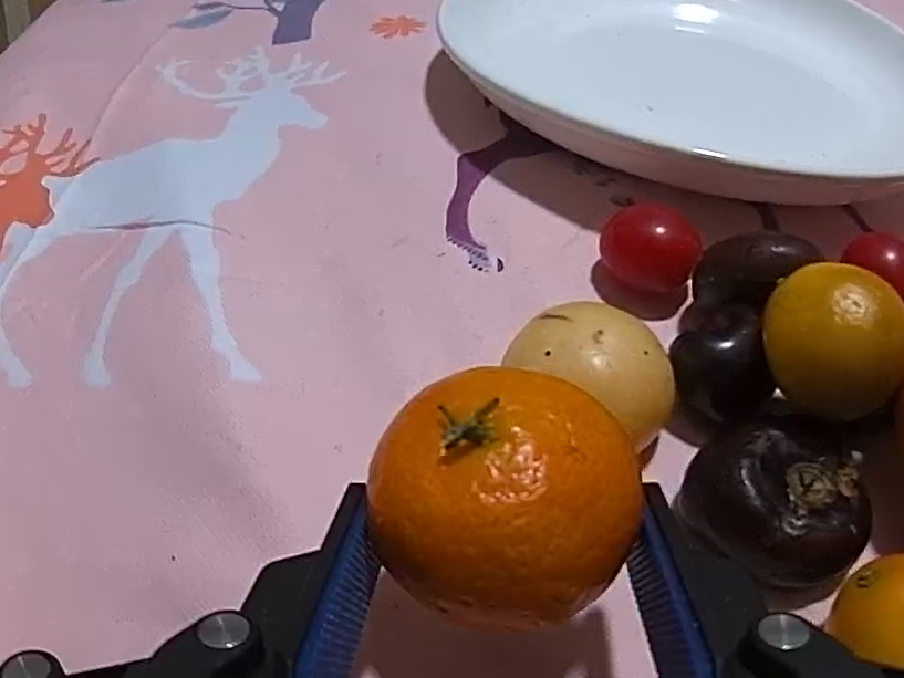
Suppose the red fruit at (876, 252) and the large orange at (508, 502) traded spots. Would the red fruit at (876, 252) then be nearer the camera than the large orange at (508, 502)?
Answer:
Yes.
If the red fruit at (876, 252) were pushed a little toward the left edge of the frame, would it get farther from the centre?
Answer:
No.
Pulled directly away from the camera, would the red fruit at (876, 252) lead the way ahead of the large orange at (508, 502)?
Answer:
Yes.
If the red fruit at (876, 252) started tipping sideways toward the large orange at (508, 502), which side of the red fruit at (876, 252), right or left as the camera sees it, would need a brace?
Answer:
Left.
